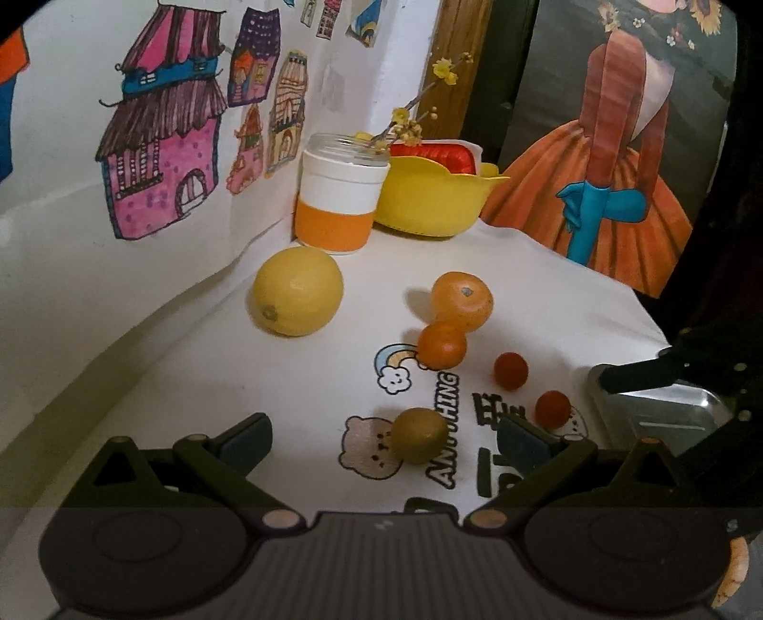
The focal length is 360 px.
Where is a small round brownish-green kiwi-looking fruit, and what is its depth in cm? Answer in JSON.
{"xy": [420, 441], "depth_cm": 15.6}
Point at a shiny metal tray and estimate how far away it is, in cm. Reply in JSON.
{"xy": [668, 415], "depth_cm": 23.1}
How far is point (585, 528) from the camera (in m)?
0.050
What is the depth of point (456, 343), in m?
0.222
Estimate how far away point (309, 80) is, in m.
0.250
